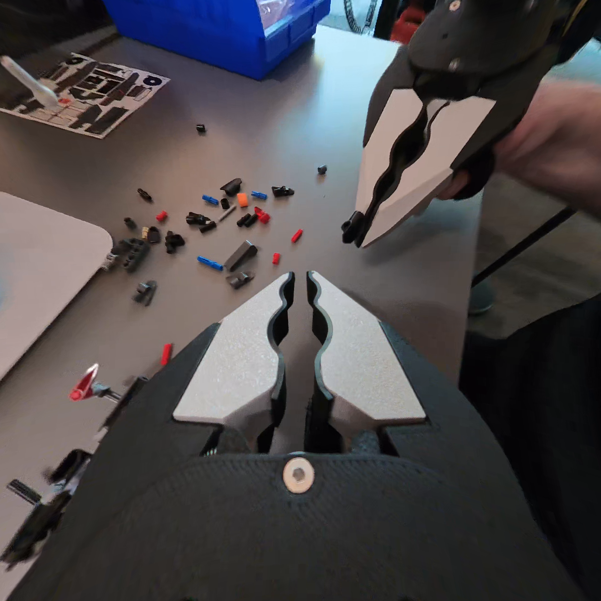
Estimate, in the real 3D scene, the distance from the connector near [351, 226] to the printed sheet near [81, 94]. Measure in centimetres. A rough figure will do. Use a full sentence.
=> Measured in 3D, the distance from the connector near [351, 226] to the printed sheet near [81, 94] is 43 cm.
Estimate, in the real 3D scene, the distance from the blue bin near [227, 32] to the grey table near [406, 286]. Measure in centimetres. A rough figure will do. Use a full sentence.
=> Measured in 3D, the distance from the blue bin near [227, 32] to the grey table near [406, 286] is 40 cm.
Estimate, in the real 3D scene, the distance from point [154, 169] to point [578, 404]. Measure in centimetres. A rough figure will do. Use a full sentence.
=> Measured in 3D, the distance from point [154, 169] to point [578, 404] is 40 cm.
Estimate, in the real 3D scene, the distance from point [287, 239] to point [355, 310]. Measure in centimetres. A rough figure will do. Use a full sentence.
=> Measured in 3D, the distance from point [287, 239] to point [355, 310] is 16 cm.
